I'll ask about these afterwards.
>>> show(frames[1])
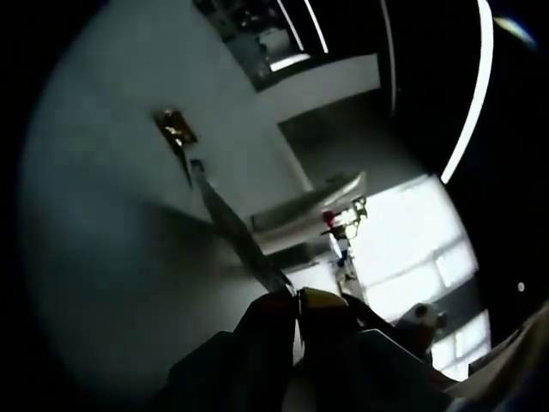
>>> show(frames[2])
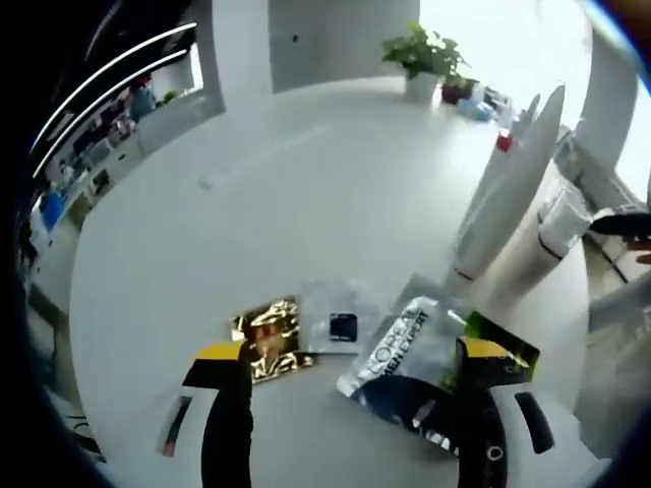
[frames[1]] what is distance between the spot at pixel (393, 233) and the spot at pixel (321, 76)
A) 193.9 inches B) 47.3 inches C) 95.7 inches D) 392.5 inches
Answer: C
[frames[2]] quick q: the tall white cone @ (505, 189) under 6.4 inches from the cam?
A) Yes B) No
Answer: A
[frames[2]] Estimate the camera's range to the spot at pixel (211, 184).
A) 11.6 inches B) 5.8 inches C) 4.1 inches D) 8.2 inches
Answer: A
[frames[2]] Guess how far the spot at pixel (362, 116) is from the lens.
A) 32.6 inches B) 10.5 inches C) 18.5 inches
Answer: C
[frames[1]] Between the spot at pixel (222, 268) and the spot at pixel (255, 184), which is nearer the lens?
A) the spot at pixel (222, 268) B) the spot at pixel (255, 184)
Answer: A
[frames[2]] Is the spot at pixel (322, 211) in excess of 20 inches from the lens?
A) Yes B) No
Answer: B
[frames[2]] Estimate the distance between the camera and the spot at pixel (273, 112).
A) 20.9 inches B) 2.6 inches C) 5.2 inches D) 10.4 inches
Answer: A
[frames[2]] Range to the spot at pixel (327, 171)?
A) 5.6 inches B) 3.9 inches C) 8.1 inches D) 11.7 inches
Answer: D
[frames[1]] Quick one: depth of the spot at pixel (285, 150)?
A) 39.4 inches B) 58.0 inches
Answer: A
